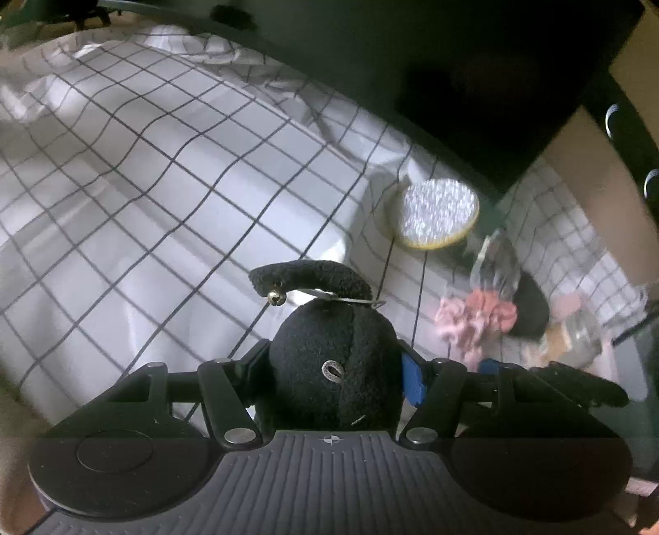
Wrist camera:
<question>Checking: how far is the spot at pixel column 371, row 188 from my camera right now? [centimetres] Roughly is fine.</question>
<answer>The camera is 31 cm from the spot at pixel column 371, row 188.</answer>
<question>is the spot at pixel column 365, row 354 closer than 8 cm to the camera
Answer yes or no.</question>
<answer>no</answer>
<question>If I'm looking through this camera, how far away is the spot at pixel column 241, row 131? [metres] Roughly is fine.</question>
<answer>The spot at pixel column 241, row 131 sits about 0.26 m away.</answer>
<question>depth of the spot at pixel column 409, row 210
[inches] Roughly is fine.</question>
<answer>14 in, roughly.</answer>
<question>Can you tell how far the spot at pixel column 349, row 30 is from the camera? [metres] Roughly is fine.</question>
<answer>Roughly 0.27 m.</answer>
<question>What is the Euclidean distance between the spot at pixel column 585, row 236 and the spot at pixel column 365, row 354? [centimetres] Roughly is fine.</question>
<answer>That's roughly 54 cm.</answer>
